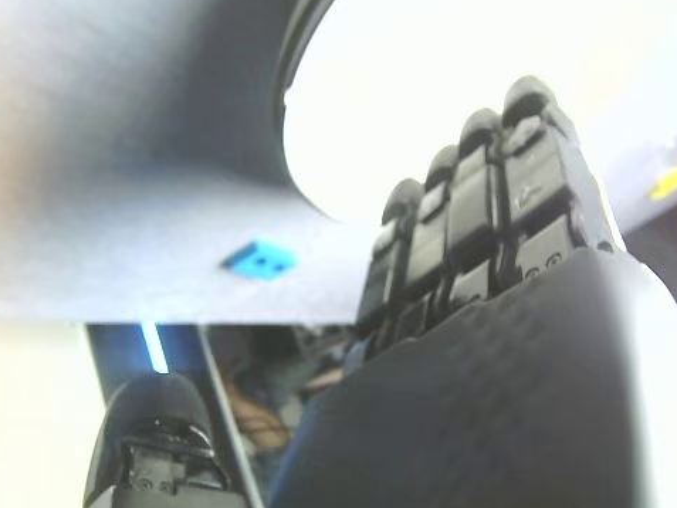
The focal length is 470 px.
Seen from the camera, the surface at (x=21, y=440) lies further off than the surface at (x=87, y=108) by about 28.3 centimeters.
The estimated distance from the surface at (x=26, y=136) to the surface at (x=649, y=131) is 48.8 centimeters.
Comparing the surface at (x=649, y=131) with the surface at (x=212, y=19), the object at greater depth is the surface at (x=649, y=131).
